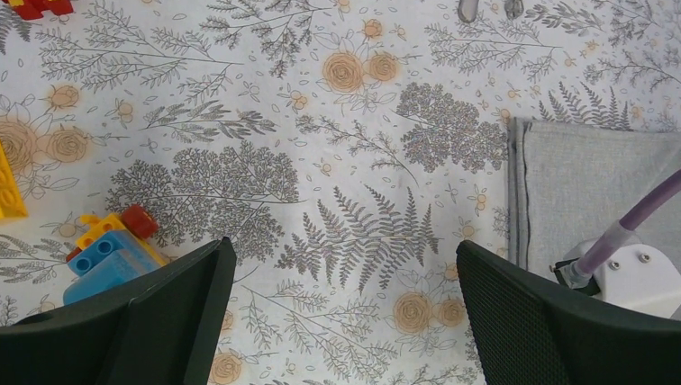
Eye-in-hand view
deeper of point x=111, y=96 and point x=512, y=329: Point x=111, y=96
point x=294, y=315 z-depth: 34.0 cm
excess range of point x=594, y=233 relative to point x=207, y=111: 8.5 cm
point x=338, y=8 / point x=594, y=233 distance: 36.5 cm
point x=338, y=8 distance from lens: 37.2 cm
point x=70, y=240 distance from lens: 30.4 cm
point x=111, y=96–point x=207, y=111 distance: 7.6 cm
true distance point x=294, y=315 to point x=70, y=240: 18.8 cm
